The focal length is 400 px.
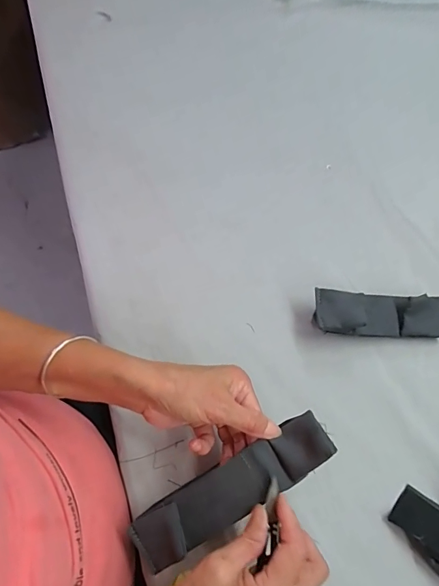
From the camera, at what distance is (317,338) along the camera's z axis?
43.1 cm

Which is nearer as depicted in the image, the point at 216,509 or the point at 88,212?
the point at 216,509

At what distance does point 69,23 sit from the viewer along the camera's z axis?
0.628m

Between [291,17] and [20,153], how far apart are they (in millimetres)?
1162

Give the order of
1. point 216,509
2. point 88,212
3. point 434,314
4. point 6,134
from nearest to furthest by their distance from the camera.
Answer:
point 216,509 → point 434,314 → point 88,212 → point 6,134

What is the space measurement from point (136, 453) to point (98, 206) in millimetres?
295

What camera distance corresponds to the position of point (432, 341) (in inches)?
16.58

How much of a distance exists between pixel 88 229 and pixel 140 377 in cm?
25.1

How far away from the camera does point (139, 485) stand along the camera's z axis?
0.365 metres

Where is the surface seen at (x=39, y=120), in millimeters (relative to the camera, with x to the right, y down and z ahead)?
(-599, -550, 1486)

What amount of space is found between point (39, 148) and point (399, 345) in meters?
1.454

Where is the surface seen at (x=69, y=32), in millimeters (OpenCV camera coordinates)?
(-201, -341, 619)

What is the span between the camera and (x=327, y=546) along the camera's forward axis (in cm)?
35.3

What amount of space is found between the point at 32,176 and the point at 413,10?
122.1cm

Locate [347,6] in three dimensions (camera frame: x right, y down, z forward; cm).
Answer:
(18.6, -39.5, 63.1)

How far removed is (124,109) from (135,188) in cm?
12.8

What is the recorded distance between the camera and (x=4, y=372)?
0.321 metres

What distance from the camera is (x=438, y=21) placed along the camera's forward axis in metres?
0.608

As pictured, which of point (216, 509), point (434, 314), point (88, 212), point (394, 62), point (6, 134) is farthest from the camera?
point (6, 134)

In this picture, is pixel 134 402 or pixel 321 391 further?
pixel 321 391

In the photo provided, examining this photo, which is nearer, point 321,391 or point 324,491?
point 324,491

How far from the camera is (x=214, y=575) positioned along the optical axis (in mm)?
248

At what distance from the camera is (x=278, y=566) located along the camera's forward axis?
0.247 m
